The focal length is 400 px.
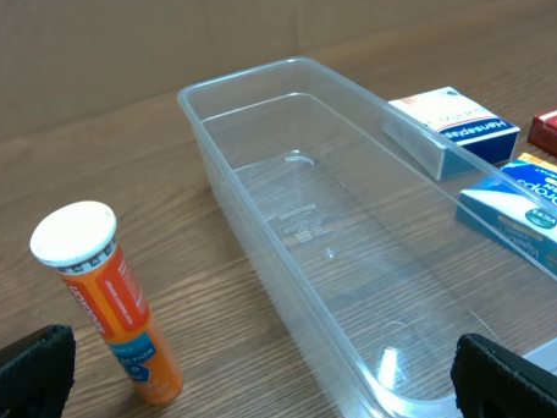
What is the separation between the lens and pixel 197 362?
25.5 cm

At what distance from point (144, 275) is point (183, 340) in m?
0.074

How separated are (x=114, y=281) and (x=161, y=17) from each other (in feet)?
1.566

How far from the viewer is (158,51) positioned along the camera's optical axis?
1.824ft

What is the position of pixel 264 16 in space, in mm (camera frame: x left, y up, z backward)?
(22, 292, -600)

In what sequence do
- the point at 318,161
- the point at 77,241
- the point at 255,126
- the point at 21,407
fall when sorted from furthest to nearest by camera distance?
the point at 318,161, the point at 255,126, the point at 77,241, the point at 21,407

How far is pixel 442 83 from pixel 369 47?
0.173 metres

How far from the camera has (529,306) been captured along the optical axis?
24.9 cm

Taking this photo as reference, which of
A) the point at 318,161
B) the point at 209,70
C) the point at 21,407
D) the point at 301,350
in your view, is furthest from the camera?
the point at 209,70

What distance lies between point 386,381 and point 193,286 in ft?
0.498

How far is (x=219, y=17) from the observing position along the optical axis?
569 millimetres

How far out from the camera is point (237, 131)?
1.232 ft

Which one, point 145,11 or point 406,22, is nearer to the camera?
point 145,11

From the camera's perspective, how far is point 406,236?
1.046 feet

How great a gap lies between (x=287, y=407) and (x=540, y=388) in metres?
0.185

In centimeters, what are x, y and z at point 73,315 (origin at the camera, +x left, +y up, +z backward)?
(15.4, -8.1, -29.2)

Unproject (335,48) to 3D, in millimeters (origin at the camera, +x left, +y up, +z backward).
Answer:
(-94, 266, -660)

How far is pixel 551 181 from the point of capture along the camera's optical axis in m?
0.311

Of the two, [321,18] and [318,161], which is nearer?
[318,161]

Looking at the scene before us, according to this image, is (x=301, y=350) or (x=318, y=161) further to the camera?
(x=318, y=161)

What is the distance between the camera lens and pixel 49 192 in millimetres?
420

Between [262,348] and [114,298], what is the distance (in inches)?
4.71

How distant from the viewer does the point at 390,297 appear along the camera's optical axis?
280 millimetres
